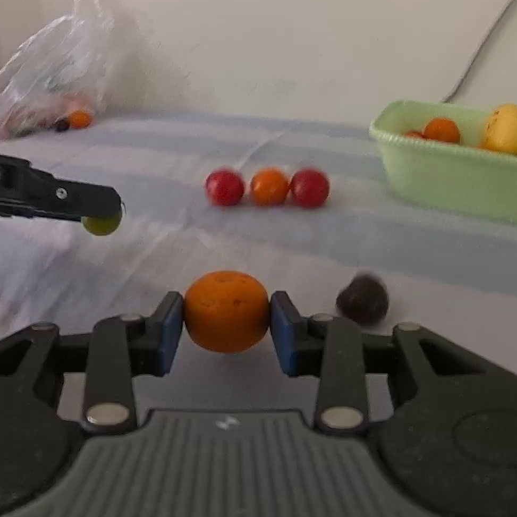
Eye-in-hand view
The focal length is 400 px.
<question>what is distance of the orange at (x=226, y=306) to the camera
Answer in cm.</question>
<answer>12.7cm</answer>
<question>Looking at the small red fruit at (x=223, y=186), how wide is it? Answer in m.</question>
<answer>0.029m</answer>
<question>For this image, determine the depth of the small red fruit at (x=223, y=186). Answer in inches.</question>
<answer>11.4in</answer>
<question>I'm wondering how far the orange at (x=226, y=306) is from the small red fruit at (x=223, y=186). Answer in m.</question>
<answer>0.171m</answer>
